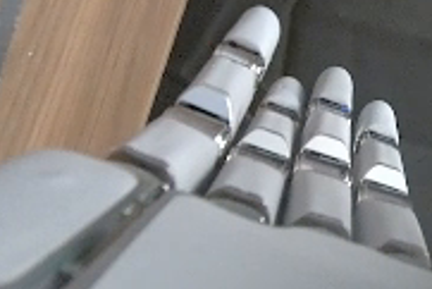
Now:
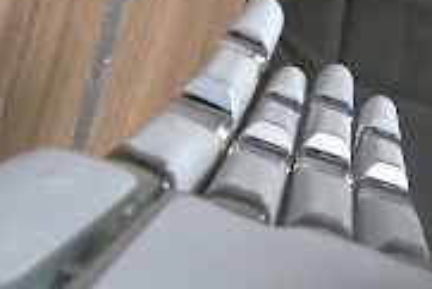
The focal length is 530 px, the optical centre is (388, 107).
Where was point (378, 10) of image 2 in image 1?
[324, 30]
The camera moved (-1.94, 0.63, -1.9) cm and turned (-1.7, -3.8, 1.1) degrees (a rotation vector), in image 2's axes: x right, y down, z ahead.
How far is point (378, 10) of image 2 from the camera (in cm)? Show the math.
In image 1: (324, 30)
Lens distortion: small, but non-square pixels can throw off triangulation
Depth ≈ 55.0 cm
